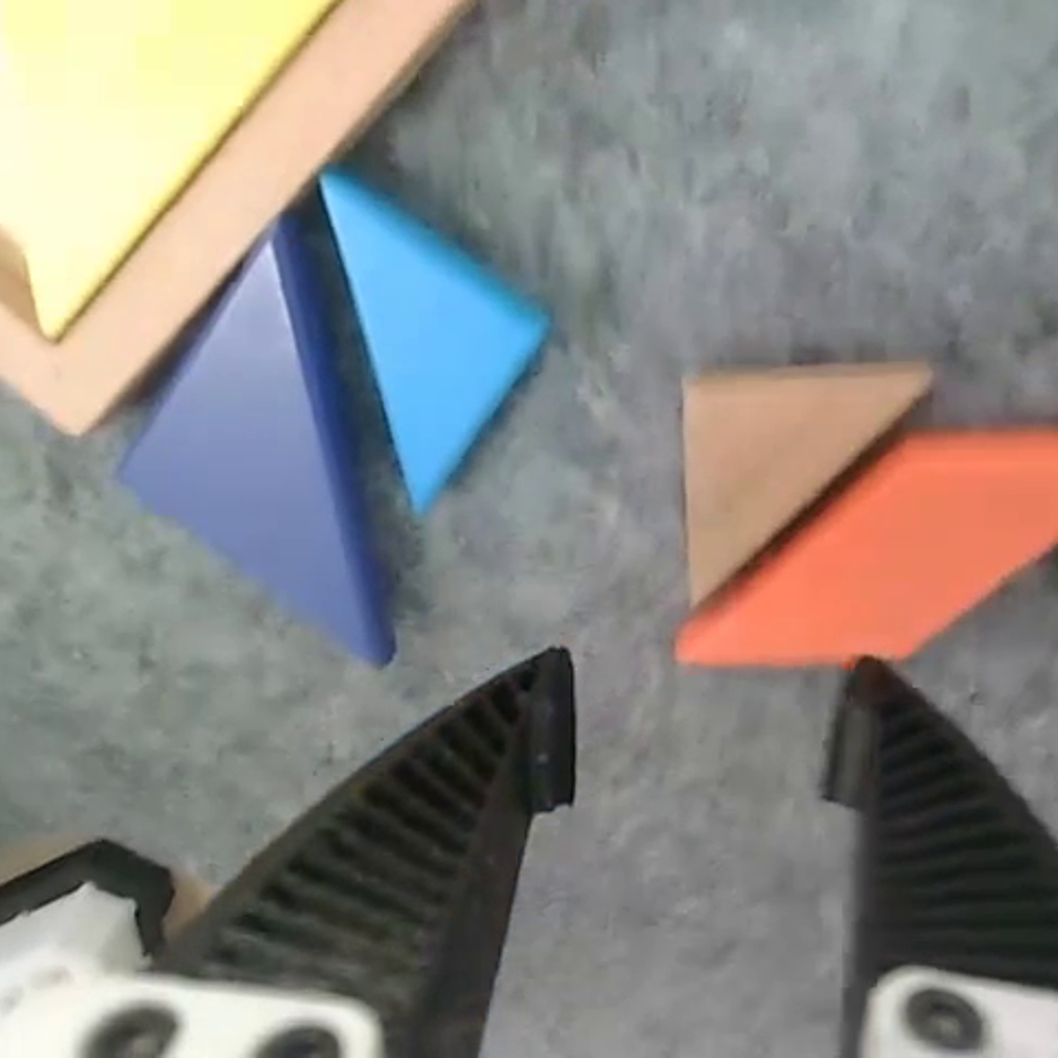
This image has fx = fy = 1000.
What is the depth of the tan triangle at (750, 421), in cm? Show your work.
Physical span ≈ 2.5 cm
Edge pixels: (705, 372), (819, 495)
Span in pixels = sqrt((819 - 705)^2 + (495 - 372)^2) = 168 px
Distance from the camera = focal length * physical span / span in pixels = 1000 * 2.5 / 168 = 14.9 cm
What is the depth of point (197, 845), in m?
0.183
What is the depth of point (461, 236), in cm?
13.8
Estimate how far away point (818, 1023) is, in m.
0.197
